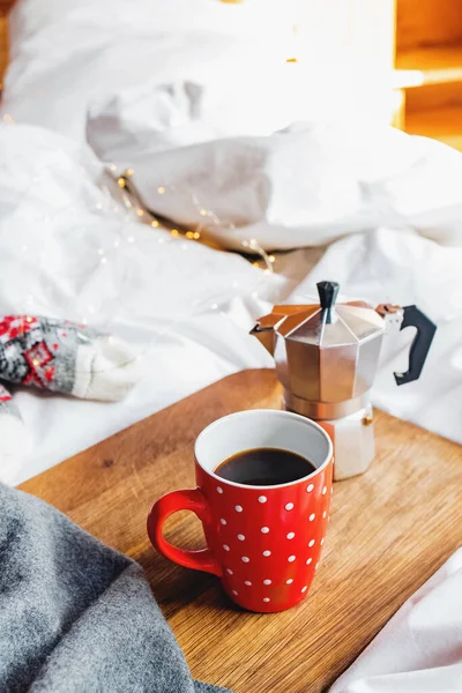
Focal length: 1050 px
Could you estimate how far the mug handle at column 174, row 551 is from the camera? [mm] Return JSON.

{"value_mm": 667}

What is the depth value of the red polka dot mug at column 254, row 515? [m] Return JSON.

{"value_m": 0.630}

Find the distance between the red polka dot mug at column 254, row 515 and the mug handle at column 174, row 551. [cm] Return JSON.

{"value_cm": 6.8}

